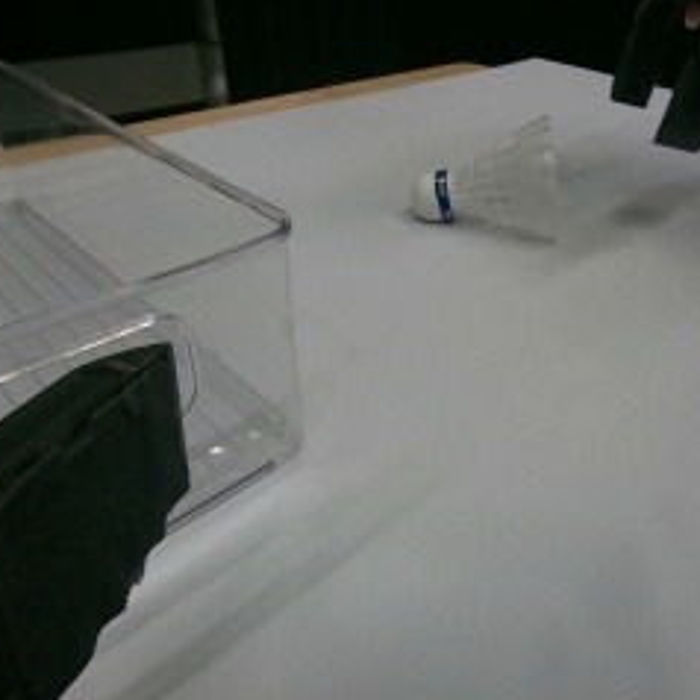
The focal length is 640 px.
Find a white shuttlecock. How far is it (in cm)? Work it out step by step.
Location: (495, 192)
Opposite edges: (415, 183), (553, 177)
Apparent size = sqrt((553 - 415)^2 + (183 - 177)^2) = 138 px
Actual size ≈ 7.4 cm
Depth = focal length * actual size / apparent size = 640 * 7.4 / 138 = 34.3 cm
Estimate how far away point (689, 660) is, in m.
0.158
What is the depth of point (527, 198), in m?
0.332
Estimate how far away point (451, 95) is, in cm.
54.3
